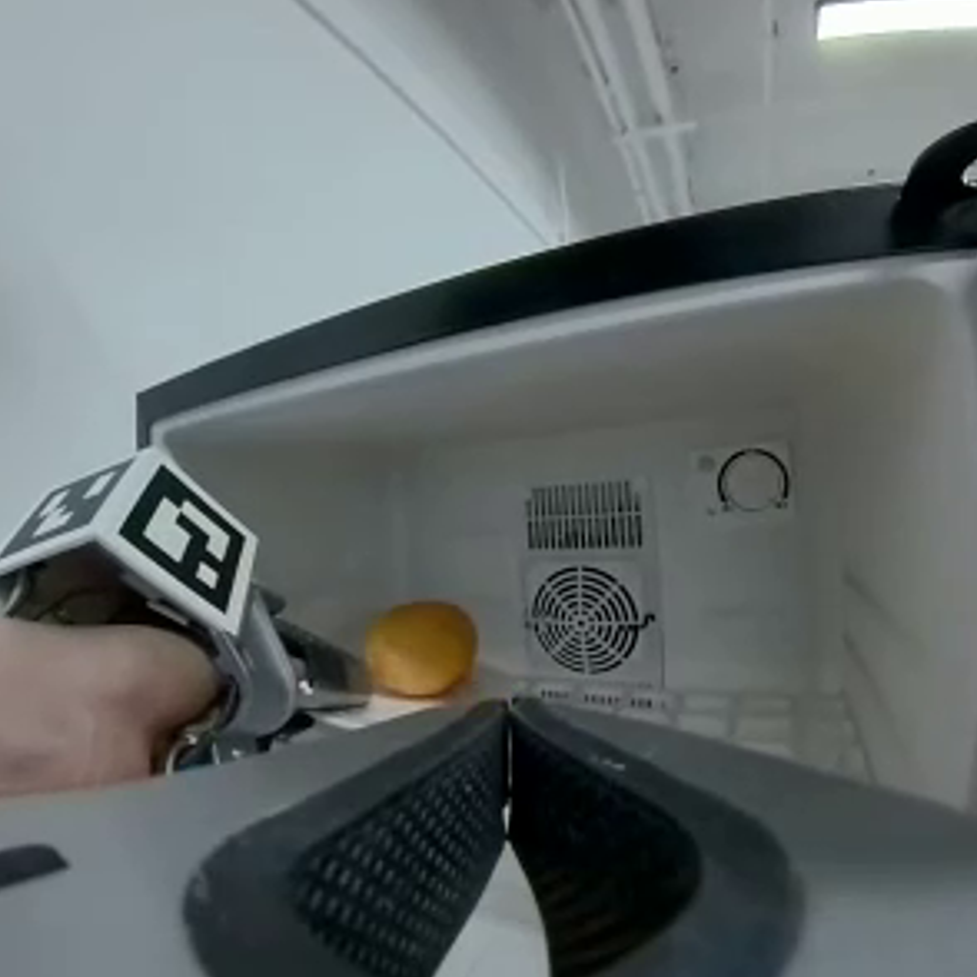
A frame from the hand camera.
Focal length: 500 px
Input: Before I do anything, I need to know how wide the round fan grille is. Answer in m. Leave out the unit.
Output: 0.08
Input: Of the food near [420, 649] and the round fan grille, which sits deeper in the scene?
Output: round fan grille
